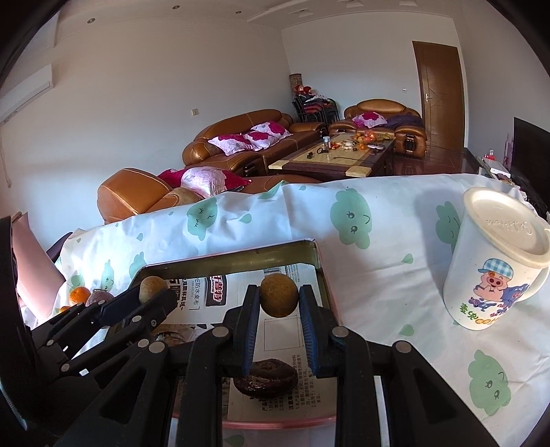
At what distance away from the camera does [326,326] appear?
0.269 ft

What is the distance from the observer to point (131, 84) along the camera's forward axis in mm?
1488

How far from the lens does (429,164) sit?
234.2 cm

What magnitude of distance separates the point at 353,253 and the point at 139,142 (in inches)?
101.08

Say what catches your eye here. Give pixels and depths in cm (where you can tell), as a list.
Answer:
- pink jug (31, 268)
- dark wrinkled fruit (265, 378): 10.5 cm
- lidded cartoon mug (495, 258)
- similar brown fruit (278, 295): 11.4 cm

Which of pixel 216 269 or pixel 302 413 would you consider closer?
pixel 302 413

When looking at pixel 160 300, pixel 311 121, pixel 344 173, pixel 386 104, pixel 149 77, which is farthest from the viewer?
pixel 311 121

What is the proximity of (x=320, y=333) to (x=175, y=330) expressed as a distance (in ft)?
0.558

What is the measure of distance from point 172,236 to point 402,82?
4.325 m

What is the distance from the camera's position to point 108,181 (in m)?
1.036

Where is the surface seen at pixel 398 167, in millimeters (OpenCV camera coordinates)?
(1632, -938, 2401)

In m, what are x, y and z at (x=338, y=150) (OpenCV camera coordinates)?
(0.519, -0.732, 1.633)

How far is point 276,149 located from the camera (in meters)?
2.337

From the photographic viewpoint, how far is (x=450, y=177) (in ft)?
0.674

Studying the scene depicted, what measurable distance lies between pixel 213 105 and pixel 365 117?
90.82 inches

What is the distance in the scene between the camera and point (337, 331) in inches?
2.98

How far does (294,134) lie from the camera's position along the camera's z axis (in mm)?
2898
